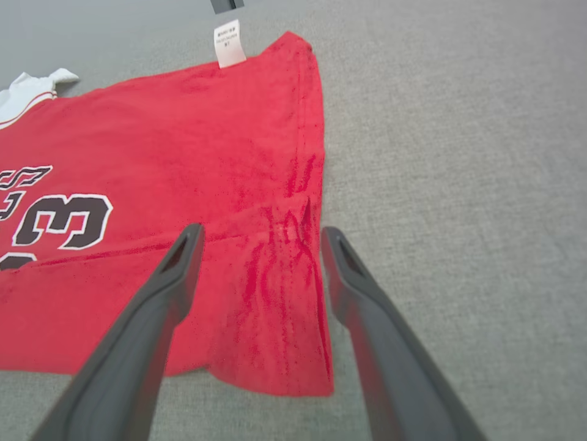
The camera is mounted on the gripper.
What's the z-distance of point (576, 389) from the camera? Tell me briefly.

Somewhere near 11.4 cm.

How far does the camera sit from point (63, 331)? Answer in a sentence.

I'd estimate 15.7 cm.

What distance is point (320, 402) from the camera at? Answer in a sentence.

That's 12.3 cm.

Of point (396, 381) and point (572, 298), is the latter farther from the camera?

yes

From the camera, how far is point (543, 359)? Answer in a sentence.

I'd estimate 12.0 cm.

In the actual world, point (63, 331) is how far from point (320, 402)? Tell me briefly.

Just about 14.7 cm.

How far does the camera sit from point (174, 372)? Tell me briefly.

Looks like 13.7 cm.

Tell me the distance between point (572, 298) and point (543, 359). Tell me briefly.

roughly 2.9 cm

